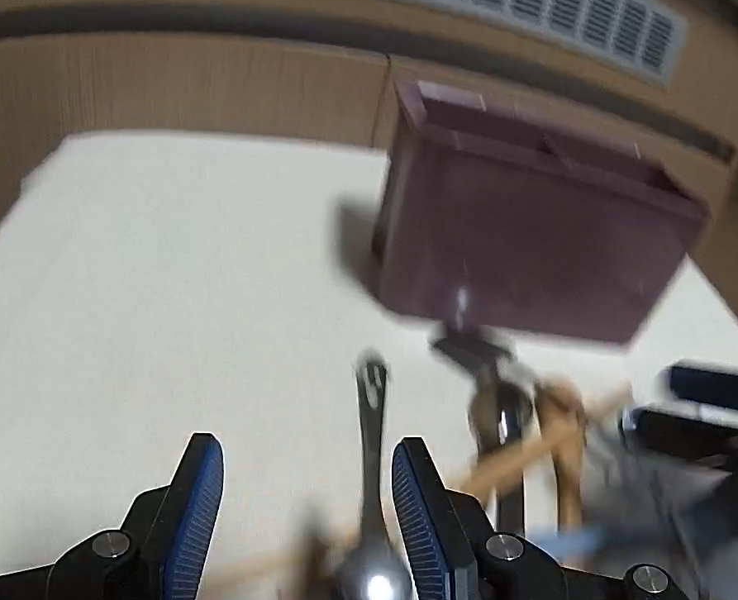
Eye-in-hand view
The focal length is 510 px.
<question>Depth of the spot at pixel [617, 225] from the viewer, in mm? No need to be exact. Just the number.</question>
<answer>239</answer>
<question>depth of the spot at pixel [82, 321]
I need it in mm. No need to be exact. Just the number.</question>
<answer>223</answer>
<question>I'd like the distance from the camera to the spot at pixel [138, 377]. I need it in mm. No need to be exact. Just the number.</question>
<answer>207</answer>
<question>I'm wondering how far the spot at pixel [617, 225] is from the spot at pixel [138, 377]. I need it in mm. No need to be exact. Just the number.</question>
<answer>244</answer>
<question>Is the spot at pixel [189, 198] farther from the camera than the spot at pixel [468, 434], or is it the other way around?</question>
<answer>spot at pixel [189, 198]</answer>
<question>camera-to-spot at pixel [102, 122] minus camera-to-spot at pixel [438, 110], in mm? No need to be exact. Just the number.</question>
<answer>110</answer>
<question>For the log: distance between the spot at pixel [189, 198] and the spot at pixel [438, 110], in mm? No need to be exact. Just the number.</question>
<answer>175</answer>
